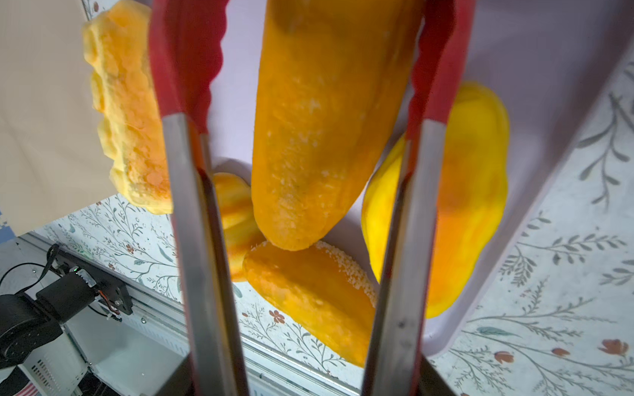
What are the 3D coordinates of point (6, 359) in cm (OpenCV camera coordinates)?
(-42.2, 20.5, 33.6)

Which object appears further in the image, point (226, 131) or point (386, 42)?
point (226, 131)

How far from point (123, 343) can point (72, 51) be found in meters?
0.585

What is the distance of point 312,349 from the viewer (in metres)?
0.280

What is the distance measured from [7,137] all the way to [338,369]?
13.13 inches

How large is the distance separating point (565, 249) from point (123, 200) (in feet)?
1.344

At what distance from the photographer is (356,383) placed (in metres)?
0.274

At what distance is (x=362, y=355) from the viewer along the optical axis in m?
0.163

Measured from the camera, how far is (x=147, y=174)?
0.602ft

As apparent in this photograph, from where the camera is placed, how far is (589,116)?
0.118 m

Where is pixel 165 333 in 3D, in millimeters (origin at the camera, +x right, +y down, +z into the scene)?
(-251, 208, 417)

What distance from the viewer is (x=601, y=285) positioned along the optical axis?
14.8 cm

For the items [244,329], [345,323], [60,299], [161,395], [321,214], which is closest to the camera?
[161,395]

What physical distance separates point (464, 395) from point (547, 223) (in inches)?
6.26

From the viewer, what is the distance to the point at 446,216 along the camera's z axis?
4.73 inches

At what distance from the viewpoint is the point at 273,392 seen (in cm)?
35.0

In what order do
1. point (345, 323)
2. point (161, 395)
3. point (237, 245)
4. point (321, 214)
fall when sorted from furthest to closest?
point (237, 245) > point (345, 323) > point (321, 214) > point (161, 395)

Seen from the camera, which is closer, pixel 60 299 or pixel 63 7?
pixel 63 7

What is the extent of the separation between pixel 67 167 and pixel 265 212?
199mm

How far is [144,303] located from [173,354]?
0.351ft

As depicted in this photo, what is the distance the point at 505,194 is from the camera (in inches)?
4.58

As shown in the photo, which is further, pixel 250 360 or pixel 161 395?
pixel 250 360

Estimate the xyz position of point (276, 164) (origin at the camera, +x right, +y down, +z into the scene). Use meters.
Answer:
(-0.020, -0.015, 0.121)
